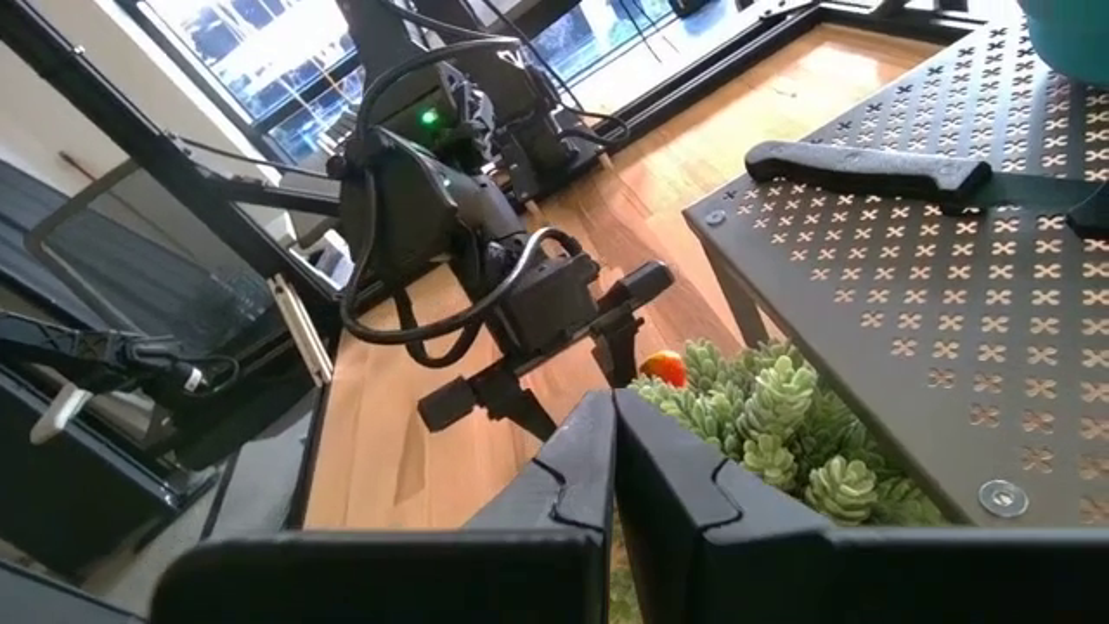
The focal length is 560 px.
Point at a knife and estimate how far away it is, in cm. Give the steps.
Pixel: (957, 182)
Edges: (926, 200), (934, 154)
Size in the image = sqrt((934 - 926)^2 + (200 - 154)^2) = 47 px
Physical size ≈ 1.8 cm
Depth = focal length * physical size / size in the image = 560 * 1.8 / 47 = 21.4 cm
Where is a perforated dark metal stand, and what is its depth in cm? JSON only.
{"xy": [941, 311], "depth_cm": 18.1}
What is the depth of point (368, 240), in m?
0.292
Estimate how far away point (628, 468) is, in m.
0.086
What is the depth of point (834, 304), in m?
0.205
